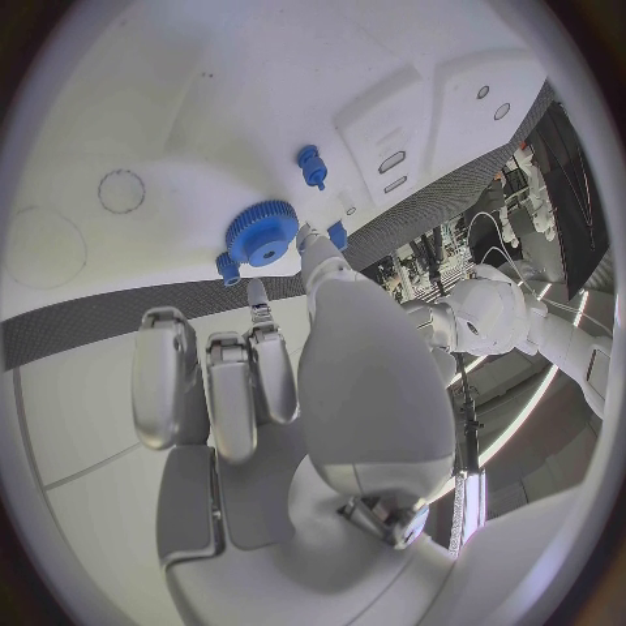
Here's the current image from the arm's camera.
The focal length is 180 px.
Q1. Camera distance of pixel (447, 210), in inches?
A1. 13.4 inches

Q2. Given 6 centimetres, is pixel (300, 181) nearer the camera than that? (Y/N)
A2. N

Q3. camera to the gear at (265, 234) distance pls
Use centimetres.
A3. 12.6 centimetres

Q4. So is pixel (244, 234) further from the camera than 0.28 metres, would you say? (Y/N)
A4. N

